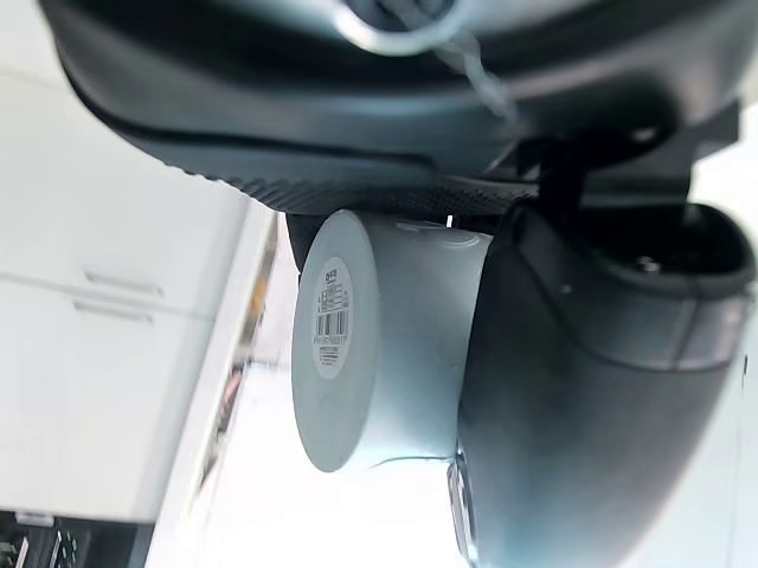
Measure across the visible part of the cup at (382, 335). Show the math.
Actual size ≈ 5.5 cm
Edges: (358, 468), (403, 221)
Apparent size = √((403 − 358)² + (468 − 221)²) = 251 px
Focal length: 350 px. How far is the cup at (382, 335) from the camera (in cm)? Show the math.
Depth = focal length × actual size / apparent size = 350 × 5.5 / 251 = 7.7 cm
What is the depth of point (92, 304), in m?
0.67
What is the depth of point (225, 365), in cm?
69.7
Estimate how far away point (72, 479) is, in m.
0.64
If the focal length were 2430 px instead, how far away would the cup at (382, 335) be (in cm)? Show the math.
Depth = focal length × actual size / apparent size = 2430 × 5.5 / 251 = 53.2 cm
